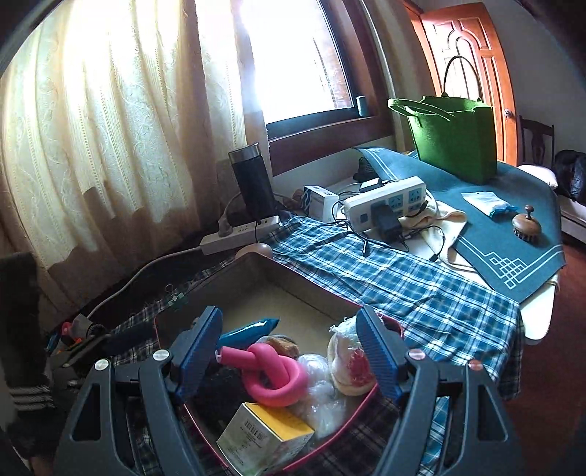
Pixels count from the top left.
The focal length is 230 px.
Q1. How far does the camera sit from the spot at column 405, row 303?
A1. ~23.9 centimetres.

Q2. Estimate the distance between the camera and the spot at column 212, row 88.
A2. ~42.4 centimetres.

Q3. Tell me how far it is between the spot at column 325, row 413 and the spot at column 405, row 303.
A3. ~16.1 centimetres.

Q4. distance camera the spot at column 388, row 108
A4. ~89.0 centimetres.

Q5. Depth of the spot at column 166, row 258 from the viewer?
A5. ~50.2 centimetres.

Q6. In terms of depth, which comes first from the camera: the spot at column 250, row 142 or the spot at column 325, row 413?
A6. The spot at column 325, row 413.

